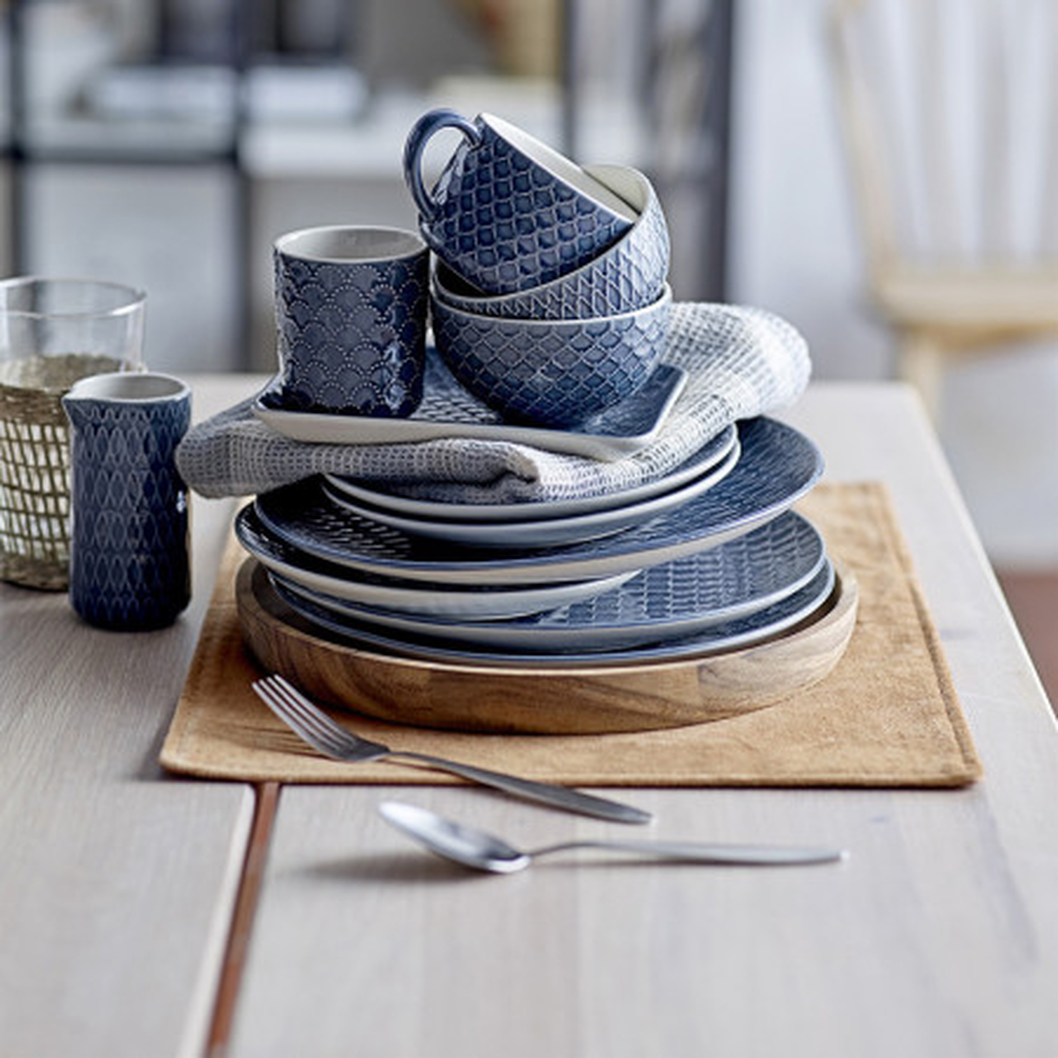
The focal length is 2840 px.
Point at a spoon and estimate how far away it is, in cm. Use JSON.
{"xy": [520, 859], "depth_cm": 125.3}
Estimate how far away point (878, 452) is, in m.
1.827
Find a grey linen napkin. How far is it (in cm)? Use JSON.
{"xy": [520, 471], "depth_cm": 138.1}
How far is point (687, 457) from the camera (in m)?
1.448
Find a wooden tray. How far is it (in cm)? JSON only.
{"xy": [541, 687], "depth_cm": 136.3}
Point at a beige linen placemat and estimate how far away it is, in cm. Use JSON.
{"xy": [762, 744], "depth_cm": 135.9}
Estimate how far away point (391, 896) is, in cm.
123.1
